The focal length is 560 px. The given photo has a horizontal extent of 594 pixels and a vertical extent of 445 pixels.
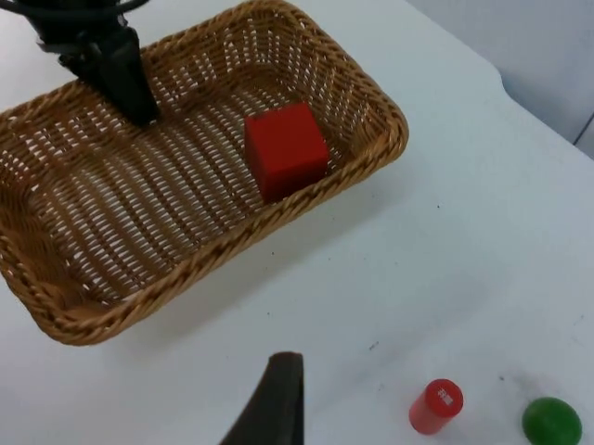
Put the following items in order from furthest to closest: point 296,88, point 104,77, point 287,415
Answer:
point 296,88 > point 104,77 > point 287,415

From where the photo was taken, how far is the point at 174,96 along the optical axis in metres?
0.568

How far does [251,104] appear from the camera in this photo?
59.8cm

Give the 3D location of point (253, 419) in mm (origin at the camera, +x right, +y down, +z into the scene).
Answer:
(-6, 27, 85)

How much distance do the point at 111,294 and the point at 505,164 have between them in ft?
1.430

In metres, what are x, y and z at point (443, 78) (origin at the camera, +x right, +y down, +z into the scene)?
(0.181, -0.198, 0.702)

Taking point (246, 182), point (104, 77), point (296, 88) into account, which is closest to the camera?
point (104, 77)

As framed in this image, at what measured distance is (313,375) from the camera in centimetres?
48.8

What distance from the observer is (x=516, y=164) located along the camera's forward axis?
63.2cm

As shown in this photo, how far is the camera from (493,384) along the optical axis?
49.4cm

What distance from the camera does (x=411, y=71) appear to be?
2.312 ft

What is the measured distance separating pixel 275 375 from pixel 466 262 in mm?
488

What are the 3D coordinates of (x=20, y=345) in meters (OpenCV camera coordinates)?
(-0.235, 0.092, 0.489)

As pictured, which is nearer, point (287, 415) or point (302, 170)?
point (287, 415)

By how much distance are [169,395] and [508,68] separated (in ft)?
1.806

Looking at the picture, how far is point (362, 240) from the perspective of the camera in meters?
0.566

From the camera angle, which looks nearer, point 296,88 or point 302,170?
point 302,170

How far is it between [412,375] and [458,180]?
23.2 cm

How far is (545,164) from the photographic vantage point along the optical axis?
0.635 meters

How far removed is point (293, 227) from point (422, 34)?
13.85 inches

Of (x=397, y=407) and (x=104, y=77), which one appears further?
(x=397, y=407)

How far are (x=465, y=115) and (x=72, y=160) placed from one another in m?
0.436

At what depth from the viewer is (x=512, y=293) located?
21.41 inches
